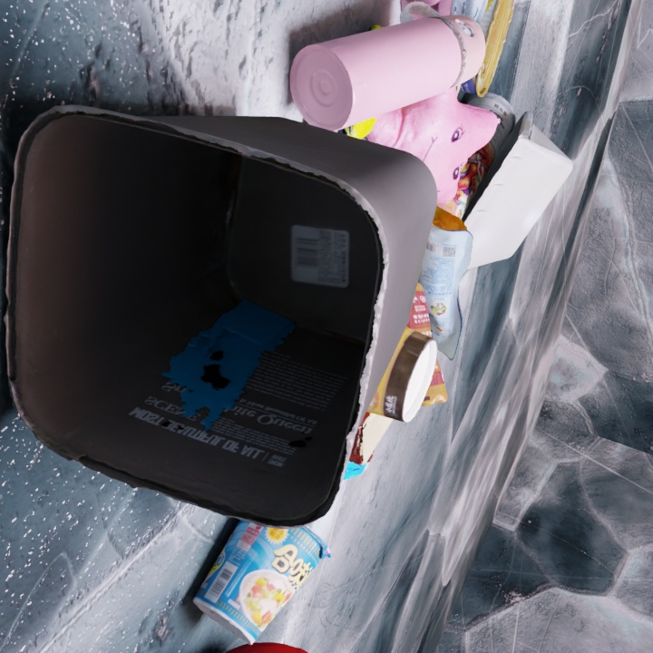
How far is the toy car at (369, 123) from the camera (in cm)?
75.3
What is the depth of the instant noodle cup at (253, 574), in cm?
79.5
